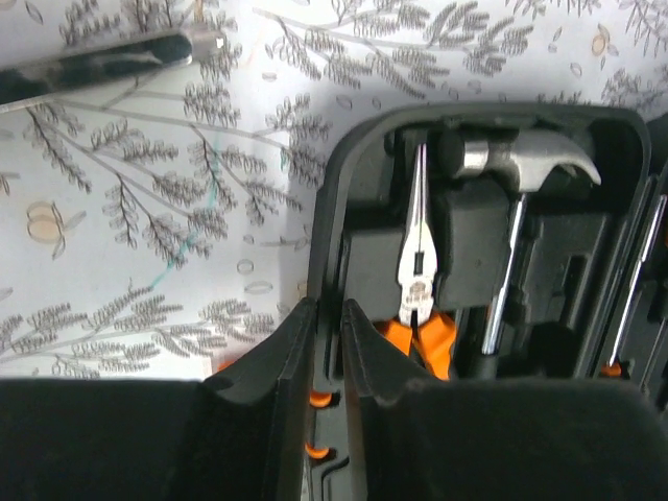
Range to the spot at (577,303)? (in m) 0.198 m.
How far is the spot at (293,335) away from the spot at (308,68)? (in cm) 9.5 cm.
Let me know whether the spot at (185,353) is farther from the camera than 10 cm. Yes.
